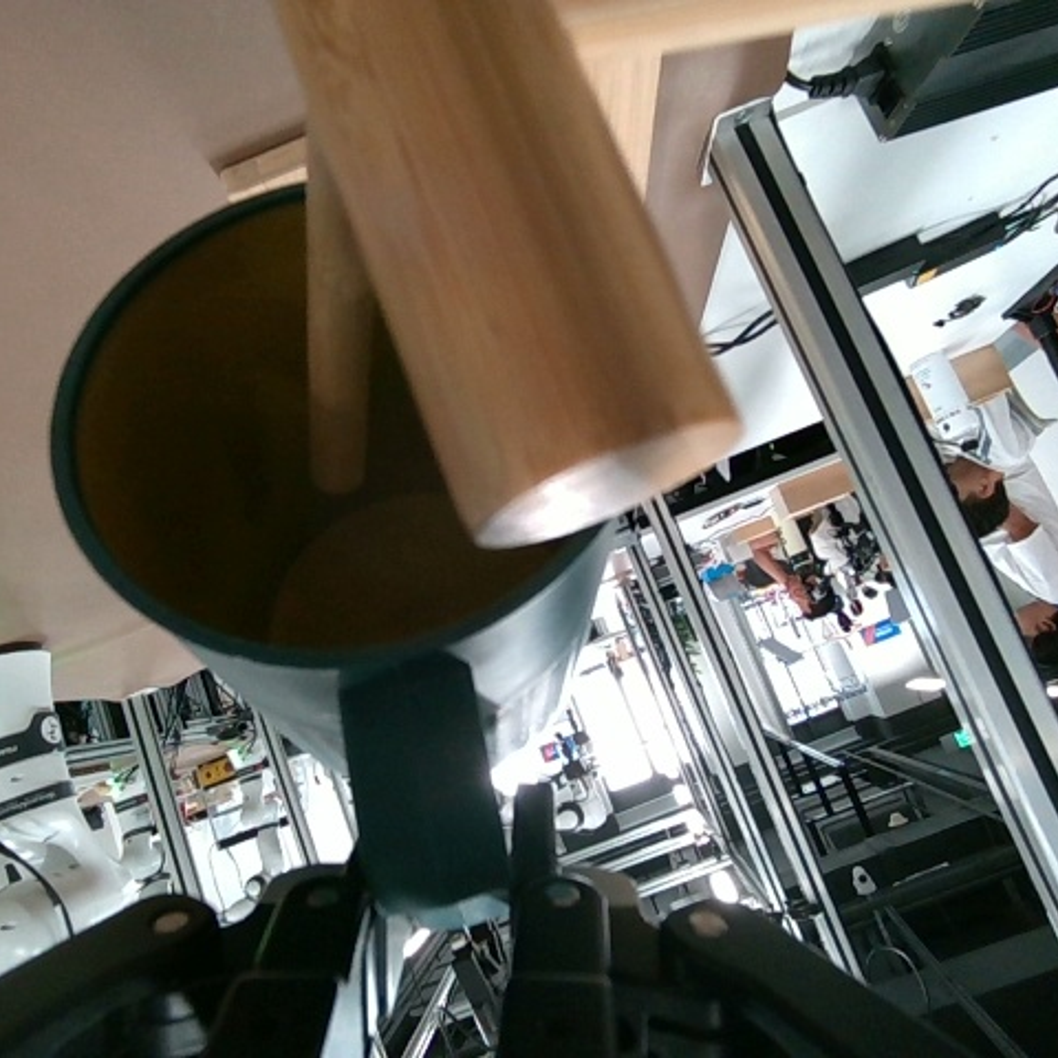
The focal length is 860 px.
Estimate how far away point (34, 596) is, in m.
0.958
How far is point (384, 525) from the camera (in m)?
0.190
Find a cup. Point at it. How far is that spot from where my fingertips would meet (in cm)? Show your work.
Where the fingertips would meet: at (462, 861), depth: about 16.4 cm
Cup: at (408, 651), depth: about 10.1 cm
Forward = object depth - fingertip depth = 10.1 - 16.4 = -6.3 cm
Right of the fingertips: about -0.2 cm
Down from the fingertips: about -4.9 cm
Distance = sqrt(forward^2 + right^2 + down^2) = sqrt((-6.3)^2 + (-0.2)^2 + (-4.9)^2) = 8.0 cm
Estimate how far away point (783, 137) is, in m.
0.620
